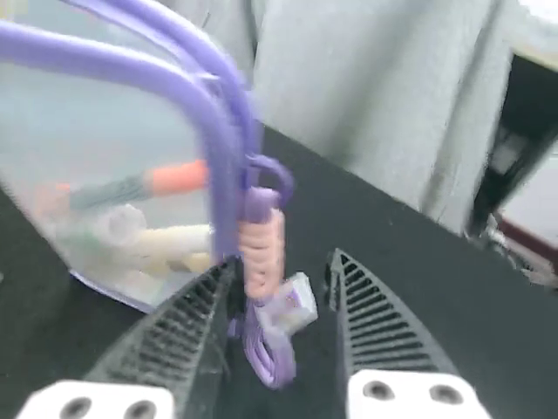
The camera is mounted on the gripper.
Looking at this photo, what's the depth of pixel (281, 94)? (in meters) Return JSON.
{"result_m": 0.575}
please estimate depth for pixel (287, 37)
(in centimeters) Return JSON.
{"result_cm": 53.6}
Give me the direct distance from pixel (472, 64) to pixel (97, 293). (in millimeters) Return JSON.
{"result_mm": 504}
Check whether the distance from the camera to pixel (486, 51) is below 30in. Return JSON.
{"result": true}
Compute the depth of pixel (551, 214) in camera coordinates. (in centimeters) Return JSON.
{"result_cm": 132.7}
